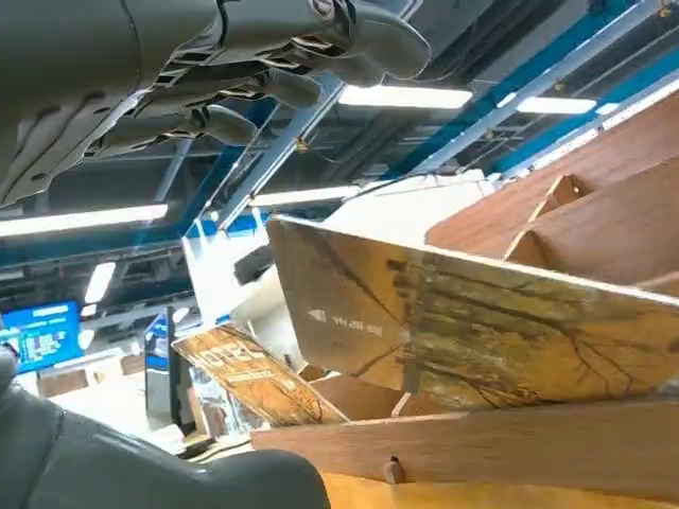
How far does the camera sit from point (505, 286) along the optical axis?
62 mm

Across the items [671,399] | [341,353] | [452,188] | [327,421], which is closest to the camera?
[671,399]

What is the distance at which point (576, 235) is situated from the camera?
16.8 centimetres

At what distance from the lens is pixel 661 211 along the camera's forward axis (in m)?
0.148

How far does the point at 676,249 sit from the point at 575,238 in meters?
0.030

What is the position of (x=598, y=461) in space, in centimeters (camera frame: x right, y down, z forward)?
(4.3, 3.5, 7.7)

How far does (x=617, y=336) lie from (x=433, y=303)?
0.025 m

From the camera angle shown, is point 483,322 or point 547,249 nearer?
point 483,322

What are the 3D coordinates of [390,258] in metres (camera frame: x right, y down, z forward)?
(0.007, 0.001, 0.065)

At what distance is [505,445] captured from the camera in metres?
0.091

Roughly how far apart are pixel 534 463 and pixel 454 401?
0.018m

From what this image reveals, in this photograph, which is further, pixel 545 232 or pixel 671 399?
pixel 545 232

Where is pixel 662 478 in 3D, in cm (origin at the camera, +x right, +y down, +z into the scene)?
(4.9, 3.4, 7.0)

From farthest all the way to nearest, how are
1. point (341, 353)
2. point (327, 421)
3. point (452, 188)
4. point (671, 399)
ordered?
point (452, 188)
point (327, 421)
point (341, 353)
point (671, 399)

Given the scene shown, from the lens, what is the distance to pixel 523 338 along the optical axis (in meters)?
0.070

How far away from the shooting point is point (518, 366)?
0.253 ft

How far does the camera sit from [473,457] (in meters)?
0.098

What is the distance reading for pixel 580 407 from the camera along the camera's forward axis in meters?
0.078

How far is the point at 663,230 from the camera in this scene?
5.84 inches

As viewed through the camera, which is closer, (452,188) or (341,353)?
(341,353)

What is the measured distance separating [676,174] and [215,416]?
0.808m

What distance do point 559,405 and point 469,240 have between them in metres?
0.167

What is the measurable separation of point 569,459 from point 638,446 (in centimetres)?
1.3
